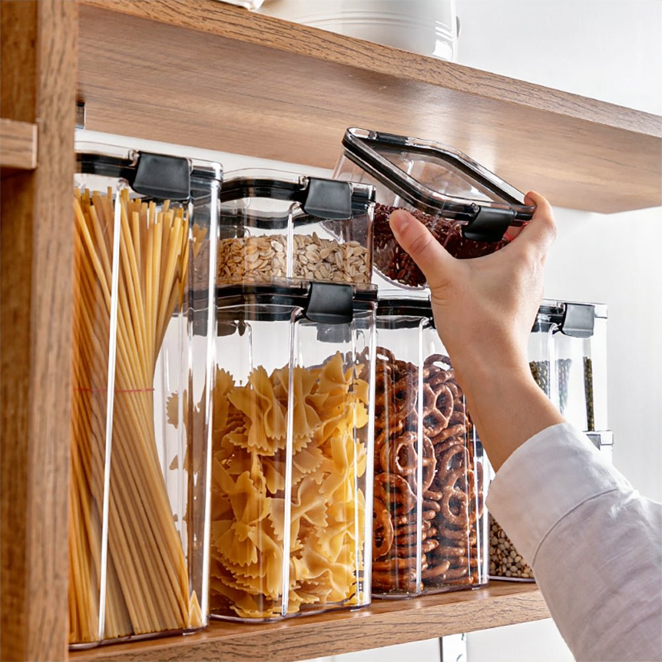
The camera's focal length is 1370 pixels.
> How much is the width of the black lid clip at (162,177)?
roughly 1.3 inches
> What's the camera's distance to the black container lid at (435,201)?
roughly 35.4 inches
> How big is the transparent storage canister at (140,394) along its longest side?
roughly 11.2 inches
